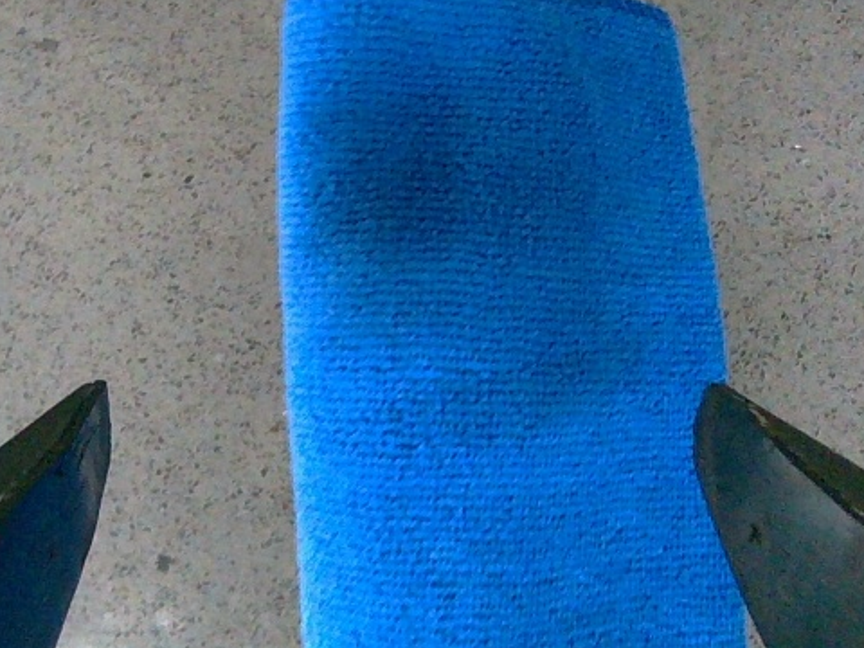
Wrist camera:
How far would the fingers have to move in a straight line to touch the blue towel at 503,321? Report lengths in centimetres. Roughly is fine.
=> Close to 6 cm.
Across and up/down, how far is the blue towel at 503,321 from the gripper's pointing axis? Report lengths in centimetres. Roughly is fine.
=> Go 3 cm to the right and 2 cm down.
